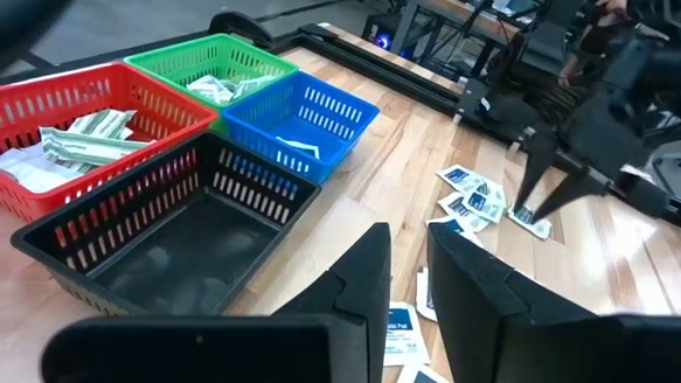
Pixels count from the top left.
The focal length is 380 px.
Q1. Relative to the gripper, how far over to the left or right is the black bin at column 154, row 246 (cm)? A rough figure will do. Number only. Count right as positive.
A1. -17

Q2. In the wrist camera image, does the gripper need to move up or down to point straight at the green bin at column 216, row 55?
A2. up

Q3. How far would the fingers have to move in a straight line to touch the blue bin at column 299, row 110 (cm)? A rough figure will do. Number only.
A3. 39

Q4. How far do I shift left or right to line up with the green bin at column 216, row 55 (cm)? A rough figure will do. Number only. Positive means right.
A4. -21

Q5. Along the approach axis only, how far from the fingertips to the black bin at column 154, row 246 (cm)? A rough figure will do. Number only.
A5. 14

Q6. Where along the depth axis is the green bin at column 216, row 55, counting from the camera (cm)? A rough figure will do. Number only.
A6. 46

